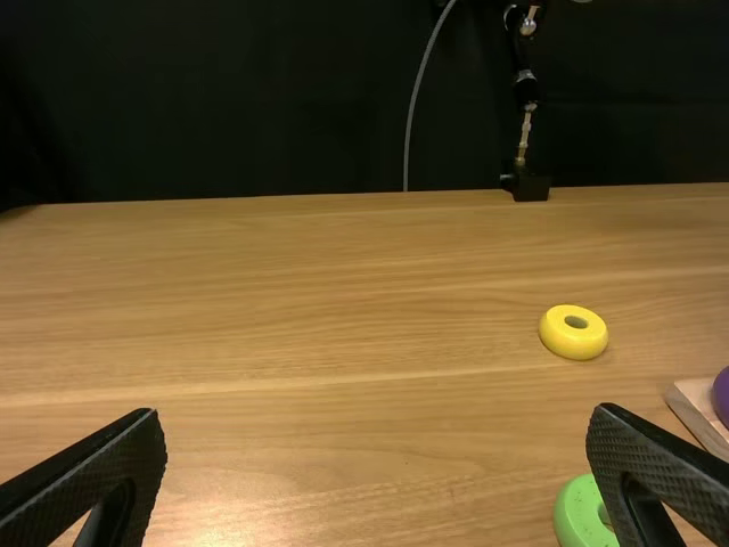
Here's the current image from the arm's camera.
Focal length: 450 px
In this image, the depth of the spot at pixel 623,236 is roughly 50 cm.
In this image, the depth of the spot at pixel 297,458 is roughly 26 cm.
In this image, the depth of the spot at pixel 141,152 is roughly 64 cm.
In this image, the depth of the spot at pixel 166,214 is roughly 55 cm.
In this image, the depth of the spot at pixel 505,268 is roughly 44 cm.
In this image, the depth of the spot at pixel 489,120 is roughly 67 cm.
